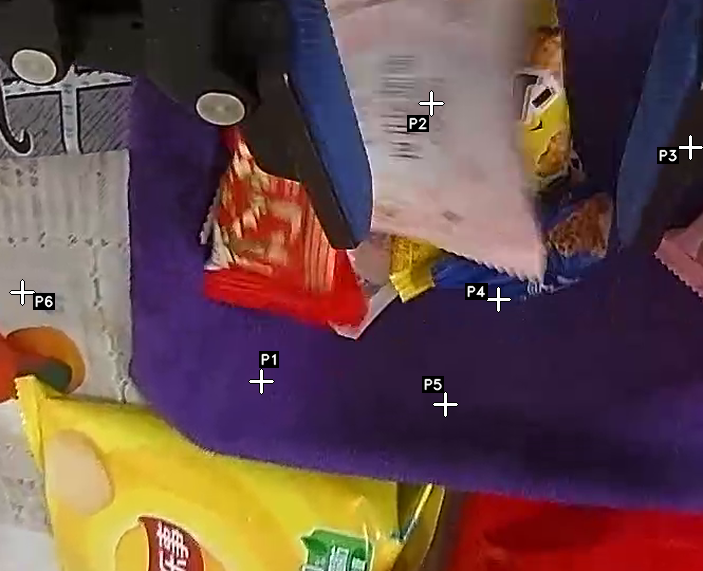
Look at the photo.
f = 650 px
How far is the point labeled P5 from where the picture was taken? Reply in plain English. The z-distance from the camera to the point labeled P5 is 0.234 metres.
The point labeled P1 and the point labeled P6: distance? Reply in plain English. Taking depth into account, the point labeled P1 and the point labeled P6 are 0.118 metres apart.
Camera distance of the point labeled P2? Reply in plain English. The scene depth at the point labeled P2 is 0.139 metres.
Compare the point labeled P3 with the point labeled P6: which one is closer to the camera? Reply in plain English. Of the point labeled P3 and the point labeled P6, the one in front from the camera's view is the point labeled P3.
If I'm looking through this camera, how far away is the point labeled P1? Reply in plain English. From the viewpoint of this photo, the point labeled P1 is 0.226 metres away.
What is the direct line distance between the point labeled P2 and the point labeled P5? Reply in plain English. The point labeled P2 and the point labeled P5 are 0.128 metres apart.
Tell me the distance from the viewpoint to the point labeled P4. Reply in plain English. Along the camera's viewing axis, the point labeled P4 is 0.219 metres out.
